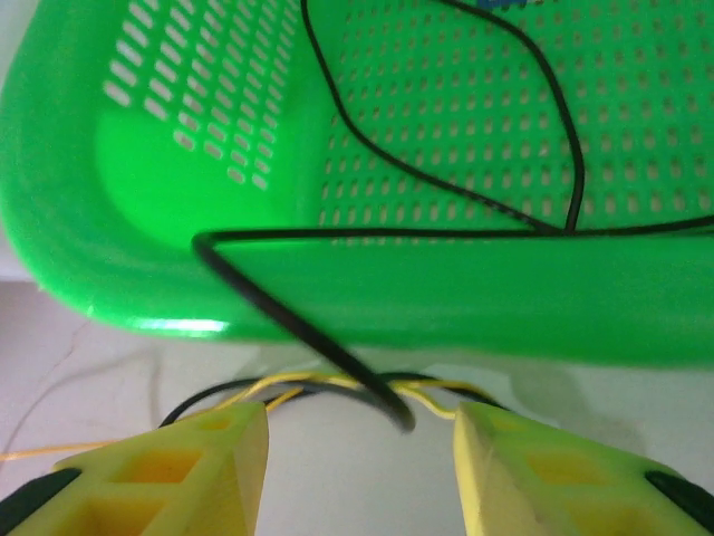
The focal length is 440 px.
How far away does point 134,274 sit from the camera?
7.8 centimetres

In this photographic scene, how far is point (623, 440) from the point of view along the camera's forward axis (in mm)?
128

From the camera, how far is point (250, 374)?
0.171 metres

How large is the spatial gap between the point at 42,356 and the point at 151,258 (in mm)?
175

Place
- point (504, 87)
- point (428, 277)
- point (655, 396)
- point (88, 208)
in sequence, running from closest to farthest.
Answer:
point (428, 277)
point (88, 208)
point (655, 396)
point (504, 87)

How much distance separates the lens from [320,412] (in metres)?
0.158

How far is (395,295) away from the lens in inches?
2.45

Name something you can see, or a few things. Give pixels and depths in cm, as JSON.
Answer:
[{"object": "green perforated plastic basket", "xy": [446, 290], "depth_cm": 6.1}]

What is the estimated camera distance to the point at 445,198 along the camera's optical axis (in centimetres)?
16.5

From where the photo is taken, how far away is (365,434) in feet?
0.494

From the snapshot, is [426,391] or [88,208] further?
[426,391]

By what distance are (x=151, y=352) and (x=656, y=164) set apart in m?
0.207

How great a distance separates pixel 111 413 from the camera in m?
0.186

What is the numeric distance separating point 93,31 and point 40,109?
0.029m

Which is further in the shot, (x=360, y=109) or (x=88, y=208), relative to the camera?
(x=360, y=109)

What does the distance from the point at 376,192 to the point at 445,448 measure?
97 millimetres

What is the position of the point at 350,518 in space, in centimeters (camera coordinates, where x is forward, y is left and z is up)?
(14.3, 0.1, -8.3)

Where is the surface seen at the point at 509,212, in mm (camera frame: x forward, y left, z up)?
(153, -54, 19)
